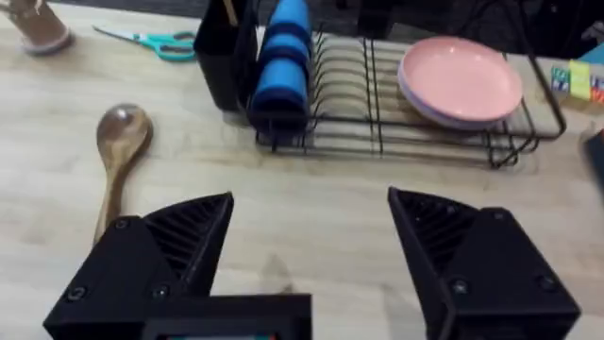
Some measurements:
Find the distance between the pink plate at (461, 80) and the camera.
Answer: 54.8 cm
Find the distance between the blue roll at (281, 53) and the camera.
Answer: 47.0 cm
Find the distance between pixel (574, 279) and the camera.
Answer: 41.1 cm
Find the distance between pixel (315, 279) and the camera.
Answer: 39.4 cm
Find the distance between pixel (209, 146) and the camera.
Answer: 48.9 cm
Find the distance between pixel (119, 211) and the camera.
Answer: 42.7 cm
